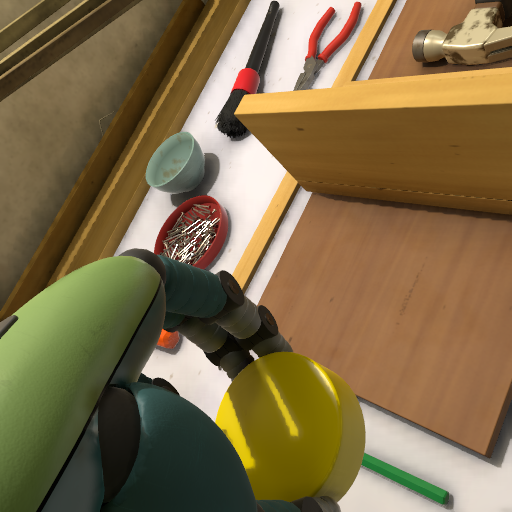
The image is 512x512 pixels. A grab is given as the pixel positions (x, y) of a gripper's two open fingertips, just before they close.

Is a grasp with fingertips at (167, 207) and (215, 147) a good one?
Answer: Yes

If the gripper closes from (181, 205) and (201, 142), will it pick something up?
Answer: Yes

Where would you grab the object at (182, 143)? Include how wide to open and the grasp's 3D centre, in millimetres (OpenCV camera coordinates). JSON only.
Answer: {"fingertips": [[162, 203], [211, 143]], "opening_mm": 90, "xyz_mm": [-80, -96, 554]}

